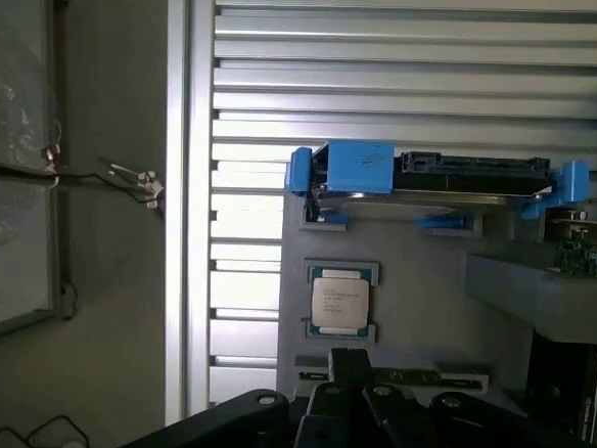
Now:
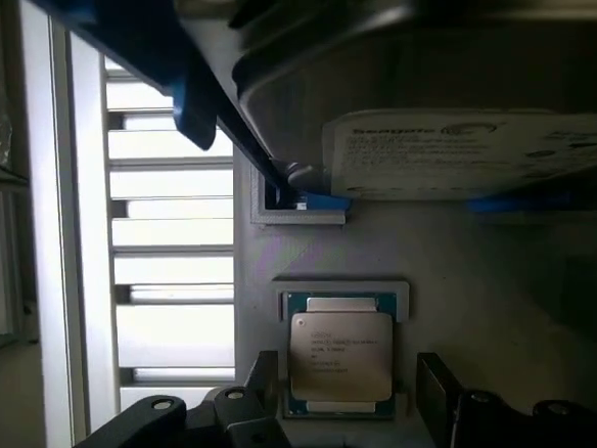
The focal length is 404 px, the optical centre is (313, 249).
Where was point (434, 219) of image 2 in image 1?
[395, 229]
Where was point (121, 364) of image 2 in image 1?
[211, 306]
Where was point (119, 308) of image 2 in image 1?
[211, 273]
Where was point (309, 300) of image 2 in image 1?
[323, 271]
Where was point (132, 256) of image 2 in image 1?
[221, 243]
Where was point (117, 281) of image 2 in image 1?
[211, 257]
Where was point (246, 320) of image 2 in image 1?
[287, 282]
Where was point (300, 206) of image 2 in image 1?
[320, 219]
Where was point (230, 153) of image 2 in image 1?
[281, 187]
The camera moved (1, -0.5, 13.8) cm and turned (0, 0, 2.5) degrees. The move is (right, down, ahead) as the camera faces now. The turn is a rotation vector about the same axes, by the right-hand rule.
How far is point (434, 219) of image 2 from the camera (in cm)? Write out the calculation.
Match in image 1: (395, 229)
Lens distortion: small
With the camera's turn undone = (395, 229) rotated by (0, 0, -2.5) degrees = (394, 225)
Parallax in x = 394 - 434 = -40 px
Pixels from centre = 394 - 313 = 81 px
Depth = (focal length * move right - pixels from centre * move ahead) / parallax = (404 * 1 - 81 * 13.8) / (-40) = (404 - 1117.8) / (-40) = -713.8 / (-40) = 17.8 cm
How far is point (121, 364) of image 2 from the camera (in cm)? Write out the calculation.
Match in image 1: (211, 306)
Lens distortion: small
With the camera's turn undone = (211, 306) rotated by (0, 0, -2.5) degrees = (214, 310)
Parallax in x = 214 - 121 = 93 px
Pixels from centre = 214 - 313 = -99 px
Depth = (focal length * move right - pixels from centre * move ahead) / parallax = (404 * 1 - (-99) * 13.8) / 93 = (404 - (-1366.2)) / 93 = 1770.2 / 93 = 19.0 cm
